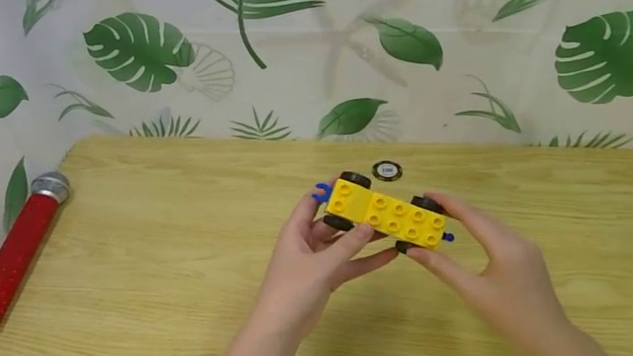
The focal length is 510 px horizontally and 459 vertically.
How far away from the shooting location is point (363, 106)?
0.716 metres

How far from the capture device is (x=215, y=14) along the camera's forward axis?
0.601 metres

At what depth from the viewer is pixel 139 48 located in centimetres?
65.2

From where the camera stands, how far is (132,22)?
0.615 metres

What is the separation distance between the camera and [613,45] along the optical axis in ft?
1.964

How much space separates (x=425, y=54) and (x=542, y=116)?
189 millimetres

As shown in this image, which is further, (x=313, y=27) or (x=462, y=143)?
(x=462, y=143)

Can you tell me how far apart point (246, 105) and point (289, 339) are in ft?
1.327

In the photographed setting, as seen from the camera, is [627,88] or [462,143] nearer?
[627,88]

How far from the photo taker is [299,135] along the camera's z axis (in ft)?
2.484

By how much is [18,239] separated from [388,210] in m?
0.470

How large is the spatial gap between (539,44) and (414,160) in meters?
0.225

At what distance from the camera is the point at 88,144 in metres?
0.787

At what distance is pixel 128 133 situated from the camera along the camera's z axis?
782 mm

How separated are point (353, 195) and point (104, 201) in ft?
1.379

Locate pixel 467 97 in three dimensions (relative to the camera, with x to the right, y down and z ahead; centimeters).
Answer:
(19.8, -11.9, 68.8)

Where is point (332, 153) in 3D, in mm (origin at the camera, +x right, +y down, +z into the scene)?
(22, -40, 745)

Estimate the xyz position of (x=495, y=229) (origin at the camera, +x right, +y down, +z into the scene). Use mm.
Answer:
(132, 41, 406)

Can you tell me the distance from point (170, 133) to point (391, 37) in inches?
14.77

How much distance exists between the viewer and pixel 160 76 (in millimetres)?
692
